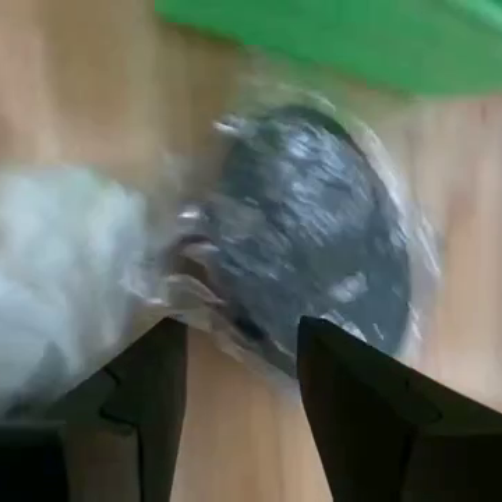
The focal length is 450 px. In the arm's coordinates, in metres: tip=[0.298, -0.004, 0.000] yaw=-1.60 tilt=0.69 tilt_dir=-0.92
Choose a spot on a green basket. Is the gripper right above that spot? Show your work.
Green basket: at (420, 46)
Going straight down, the gripper lands at: (222, 326)
Error right in the picture: about 0.049 m
Error up in the picture: about 0.076 m
Picture right, in the arm's axes = (cos(yaw), sin(yaw)) = (cos(-1.60), sin(-1.60)) = (-0.029, -1.000)
Picture up, in the arm's axes = (-sin(yaw), cos(yaw)) = (1.000, -0.029)
Move = error right * picture right + error up * picture up = 0.049 * (-0.029, -1.000) + 0.076 * (1.000, -0.029) = (0.075, -0.051) m
Goal = tip + move = (0.298, -0.004) + (0.075, -0.051) = (0.373, -0.055) m
Length of the move = sqrt(0.075^2 + (-0.051)^2) = 0.091 m
Lined up (within 0.02 m)? 0.091 >= 0.02, so no
